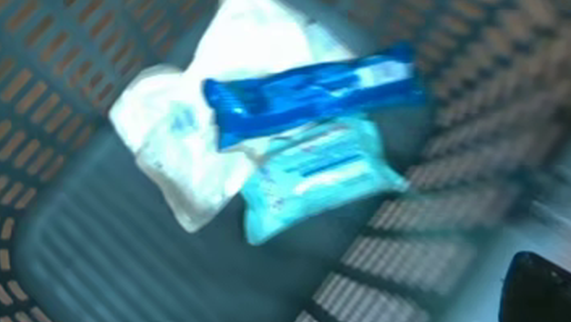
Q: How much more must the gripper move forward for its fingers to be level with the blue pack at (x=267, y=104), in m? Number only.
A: 0.290
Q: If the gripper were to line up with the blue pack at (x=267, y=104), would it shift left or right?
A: right
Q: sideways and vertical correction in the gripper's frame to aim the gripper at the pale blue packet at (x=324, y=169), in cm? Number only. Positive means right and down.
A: (8.3, 16.6)
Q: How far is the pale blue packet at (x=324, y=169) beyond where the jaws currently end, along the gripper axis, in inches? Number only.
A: 11.1
